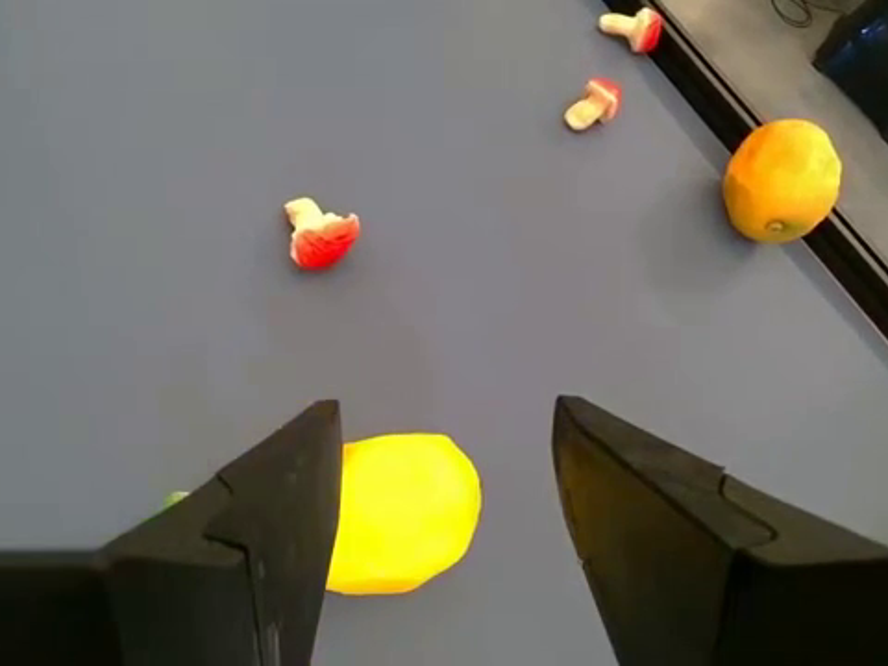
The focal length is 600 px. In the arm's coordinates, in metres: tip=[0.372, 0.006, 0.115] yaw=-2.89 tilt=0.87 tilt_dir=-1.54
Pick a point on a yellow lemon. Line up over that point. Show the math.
Yellow lemon: at (411, 496)
Spot straight below the gripper: (350, 515)
Gap right in the picture ≈ 0.018 m
Gap up in the picture ≈ 0.007 m
Picture right, in the arm's axes = (cos(yaw), sin(yaw)) = (cos(-2.89), sin(-2.89)) = (-0.969, -0.249)
Picture up, in the arm's axes = (-sin(yaw), cos(yaw)) = (0.249, -0.969)
Move = gap right · picture right + gap up · picture up = 0.018 · (-0.969, -0.249) + 0.007 · (0.249, -0.969) = (-0.016, -0.011) m
Target = tip + move = (0.372, 0.006) + (-0.016, -0.011) = (0.356, -0.005) m
Length of the move = √((-0.016)² + (-0.011)²) = 0.019 m
Lined up to begin with (within 0.02 m)? 0.019 < 0.02, so yes
